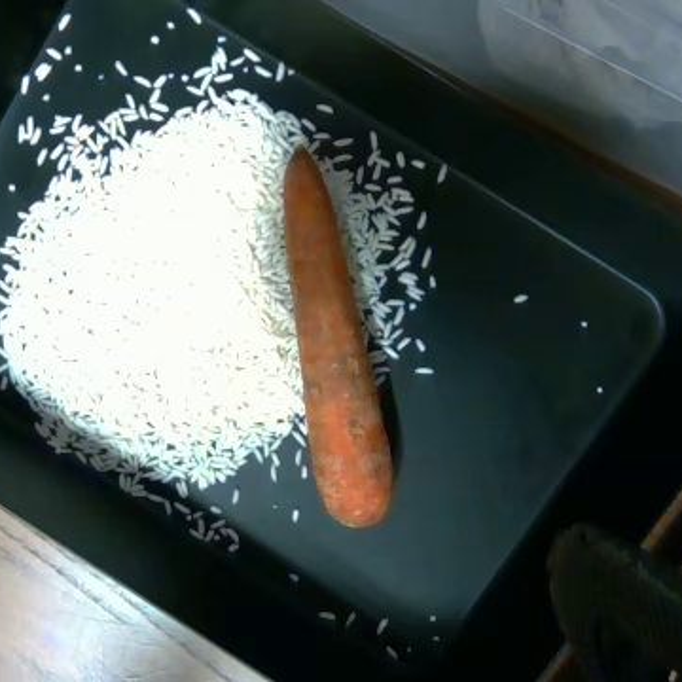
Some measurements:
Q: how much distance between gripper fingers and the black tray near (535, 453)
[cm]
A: The gap is 16.3 centimeters.
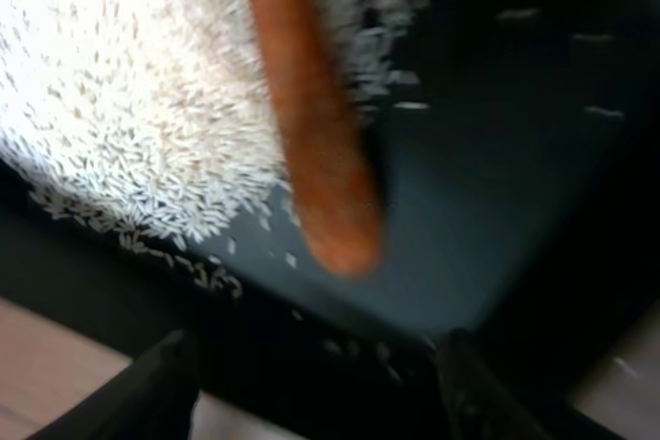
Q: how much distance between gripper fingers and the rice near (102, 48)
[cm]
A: The gap is 12.4 centimeters.
